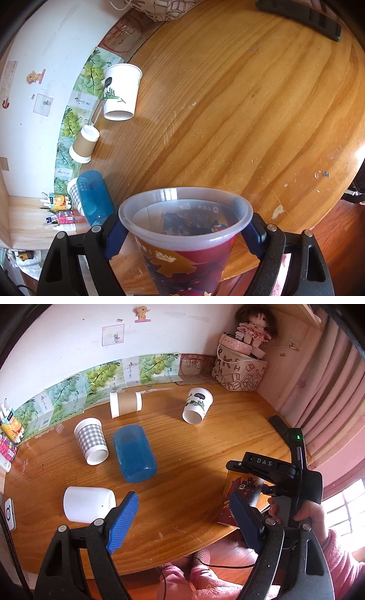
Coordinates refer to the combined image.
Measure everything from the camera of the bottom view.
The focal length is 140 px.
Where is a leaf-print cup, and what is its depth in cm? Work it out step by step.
Pixel: (197, 405)
Opposite edges: (185, 402), (208, 409)
Size in pixels = sqrt((208 - 185)**2 + (409 - 402)**2) = 24 px
True size ~ 6.1 cm
Depth = focal length * true size / size in pixels = 140 * 6.1 / 24 = 35.6 cm
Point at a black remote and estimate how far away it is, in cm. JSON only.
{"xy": [281, 428], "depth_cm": 41.2}
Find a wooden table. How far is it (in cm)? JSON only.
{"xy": [194, 445], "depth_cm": 32.9}
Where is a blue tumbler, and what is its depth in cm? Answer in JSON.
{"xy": [134, 453], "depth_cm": 23.7}
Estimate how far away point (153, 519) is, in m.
0.232
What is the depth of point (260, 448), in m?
0.356
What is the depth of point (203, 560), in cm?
71.4
